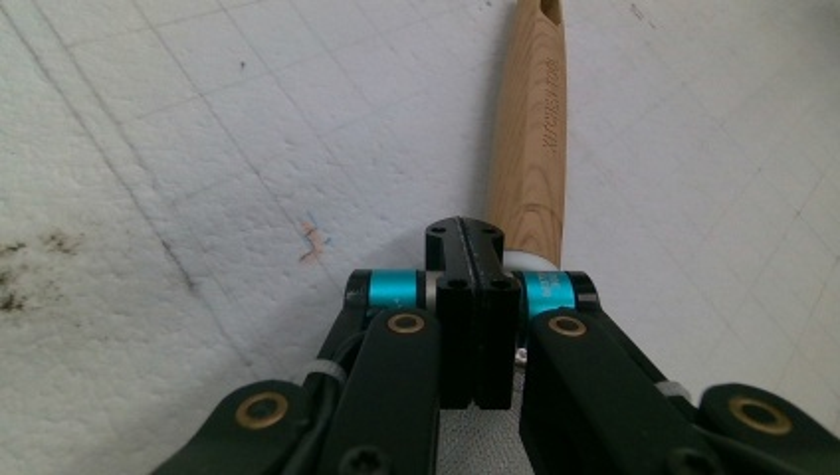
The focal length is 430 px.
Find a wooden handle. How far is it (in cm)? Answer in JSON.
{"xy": [529, 141], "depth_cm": 11.6}
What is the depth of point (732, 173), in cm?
17.7
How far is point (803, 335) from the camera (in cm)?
15.4
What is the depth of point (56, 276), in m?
0.084
